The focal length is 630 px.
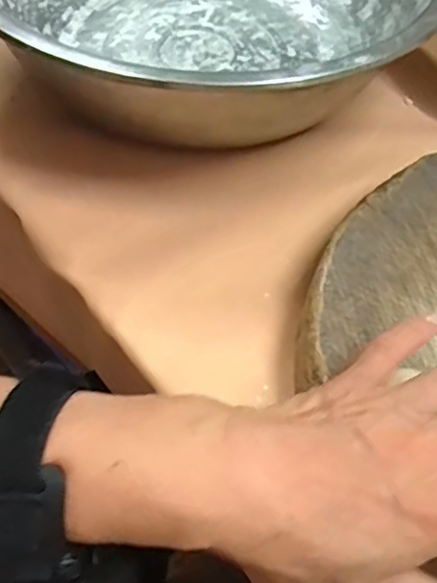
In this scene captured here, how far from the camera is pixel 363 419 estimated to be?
0.783 feet

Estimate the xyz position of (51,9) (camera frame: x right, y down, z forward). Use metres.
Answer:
(-0.138, -0.233, 0.504)

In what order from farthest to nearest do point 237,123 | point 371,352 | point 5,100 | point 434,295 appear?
point 5,100
point 237,123
point 434,295
point 371,352

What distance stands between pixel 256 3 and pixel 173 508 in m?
0.474

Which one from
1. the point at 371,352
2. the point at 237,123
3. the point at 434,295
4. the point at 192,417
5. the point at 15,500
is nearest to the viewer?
the point at 15,500

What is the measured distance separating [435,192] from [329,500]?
0.225 metres

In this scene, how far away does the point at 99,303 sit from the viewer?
35.9 centimetres

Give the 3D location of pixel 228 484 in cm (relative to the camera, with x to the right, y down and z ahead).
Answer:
(0.3, 6.6, 21.7)

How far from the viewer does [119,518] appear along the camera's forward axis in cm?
21.4

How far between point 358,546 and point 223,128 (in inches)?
9.93

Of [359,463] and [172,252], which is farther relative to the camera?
[172,252]

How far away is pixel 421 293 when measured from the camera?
1.099 feet

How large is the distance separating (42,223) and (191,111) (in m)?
0.117

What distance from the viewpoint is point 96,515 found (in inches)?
8.39

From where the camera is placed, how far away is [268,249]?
39.0cm

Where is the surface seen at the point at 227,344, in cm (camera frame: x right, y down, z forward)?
(0.5, 3.0, 35.9)

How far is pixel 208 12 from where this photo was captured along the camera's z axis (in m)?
0.535

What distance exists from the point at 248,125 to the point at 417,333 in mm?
175

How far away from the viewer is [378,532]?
0.706 ft

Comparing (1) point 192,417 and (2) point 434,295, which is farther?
(2) point 434,295

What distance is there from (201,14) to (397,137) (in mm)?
205

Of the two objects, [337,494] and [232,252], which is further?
[232,252]

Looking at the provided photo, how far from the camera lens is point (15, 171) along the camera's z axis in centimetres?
41.4
